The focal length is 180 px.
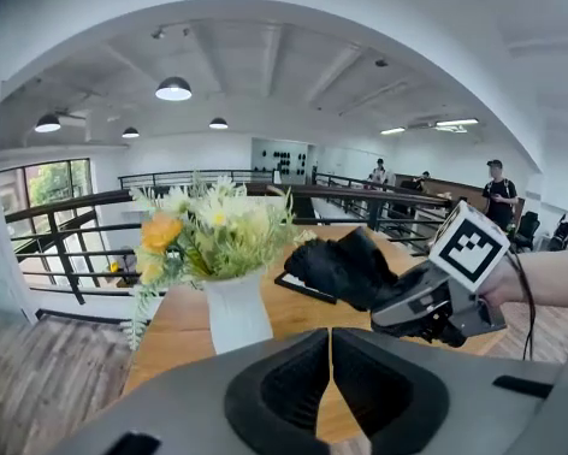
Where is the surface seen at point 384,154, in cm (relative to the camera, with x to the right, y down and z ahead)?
(453.2, -354.0, 740.3)

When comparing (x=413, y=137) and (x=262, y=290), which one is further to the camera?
(x=413, y=137)

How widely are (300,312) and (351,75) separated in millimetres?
5694

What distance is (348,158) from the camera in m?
7.263

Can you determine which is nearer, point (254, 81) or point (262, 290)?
point (262, 290)

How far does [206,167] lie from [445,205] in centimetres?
737.5

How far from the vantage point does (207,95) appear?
18.328ft

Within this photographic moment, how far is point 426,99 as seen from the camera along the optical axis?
11.436 feet

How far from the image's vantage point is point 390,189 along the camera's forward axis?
291.5cm

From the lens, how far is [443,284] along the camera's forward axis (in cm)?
14.3

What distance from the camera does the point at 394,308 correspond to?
17.9cm

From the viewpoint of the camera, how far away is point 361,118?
656.0 centimetres

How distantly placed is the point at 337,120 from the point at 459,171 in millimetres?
5025

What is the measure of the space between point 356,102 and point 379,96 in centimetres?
98.0

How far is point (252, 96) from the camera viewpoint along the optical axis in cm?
596.1

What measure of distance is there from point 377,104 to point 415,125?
156.9 centimetres

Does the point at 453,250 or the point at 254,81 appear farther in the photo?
the point at 254,81

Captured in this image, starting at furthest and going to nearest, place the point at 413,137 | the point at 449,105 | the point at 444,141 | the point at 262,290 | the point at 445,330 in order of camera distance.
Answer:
the point at 413,137 > the point at 444,141 > the point at 449,105 > the point at 262,290 > the point at 445,330

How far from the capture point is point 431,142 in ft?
16.958

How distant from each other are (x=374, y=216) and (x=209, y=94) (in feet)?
23.028

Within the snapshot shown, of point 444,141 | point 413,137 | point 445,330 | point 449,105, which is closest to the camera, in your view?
point 445,330

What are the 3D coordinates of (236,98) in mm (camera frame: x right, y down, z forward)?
(-1826, -4534, 5861)

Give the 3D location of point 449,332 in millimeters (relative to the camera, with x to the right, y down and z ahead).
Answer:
(216, 141, 155)
